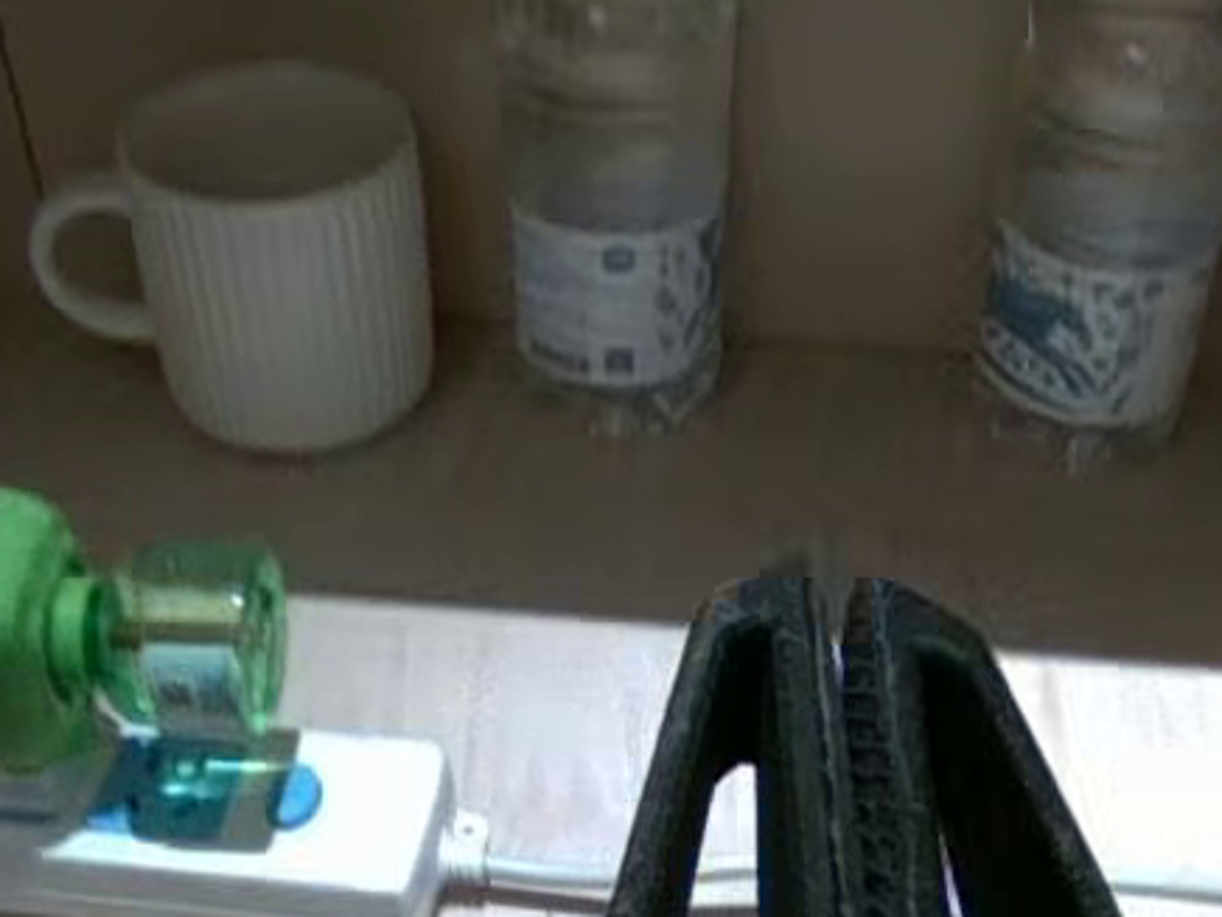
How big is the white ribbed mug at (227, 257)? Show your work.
Real span ≈ 12.2 cm
Endpoints: (214, 72), (241, 446)
Apparent span = √((241 - 214)² + (446 - 72)²) = 375 px
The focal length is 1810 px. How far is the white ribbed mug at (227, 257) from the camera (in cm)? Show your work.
Depth = focal length × real span / apparent span = 1810 × 12.2 / 375 = 58.9 cm
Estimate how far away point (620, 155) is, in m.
0.544
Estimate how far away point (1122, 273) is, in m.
0.544
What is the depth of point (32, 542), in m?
0.407
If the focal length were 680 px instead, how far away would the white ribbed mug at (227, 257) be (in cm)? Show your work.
Depth = focal length × real span / apparent span = 680 × 12.2 / 375 = 22.1 cm
